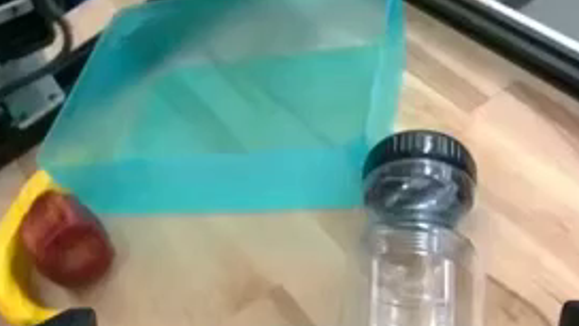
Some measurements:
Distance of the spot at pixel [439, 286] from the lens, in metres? ~0.335 m.
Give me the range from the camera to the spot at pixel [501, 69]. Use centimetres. ~50.7 cm.
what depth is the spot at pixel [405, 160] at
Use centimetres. ~38.9 cm.
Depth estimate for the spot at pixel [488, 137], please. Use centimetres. ~46.9 cm.
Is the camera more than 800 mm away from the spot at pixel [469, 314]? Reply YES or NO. NO.
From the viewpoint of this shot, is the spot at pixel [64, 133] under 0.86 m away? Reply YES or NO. YES.
